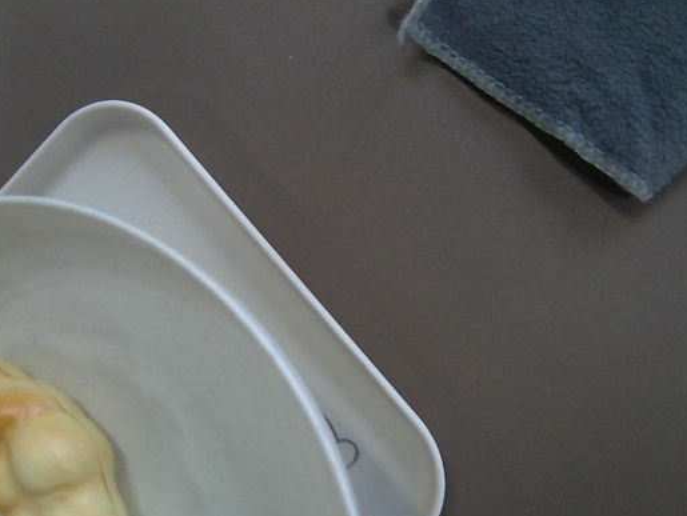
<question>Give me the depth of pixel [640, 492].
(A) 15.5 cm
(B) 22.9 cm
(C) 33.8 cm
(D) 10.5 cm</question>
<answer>B</answer>
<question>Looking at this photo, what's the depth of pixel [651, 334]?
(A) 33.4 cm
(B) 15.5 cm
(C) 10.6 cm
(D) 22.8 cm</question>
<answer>D</answer>
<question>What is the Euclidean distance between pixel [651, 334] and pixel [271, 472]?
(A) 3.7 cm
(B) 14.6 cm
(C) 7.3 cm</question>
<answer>B</answer>
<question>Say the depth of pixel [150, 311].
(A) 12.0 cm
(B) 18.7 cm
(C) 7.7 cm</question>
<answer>B</answer>
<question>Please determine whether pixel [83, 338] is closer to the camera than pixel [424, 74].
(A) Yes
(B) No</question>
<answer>A</answer>
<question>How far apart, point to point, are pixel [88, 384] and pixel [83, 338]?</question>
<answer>1.5 cm</answer>
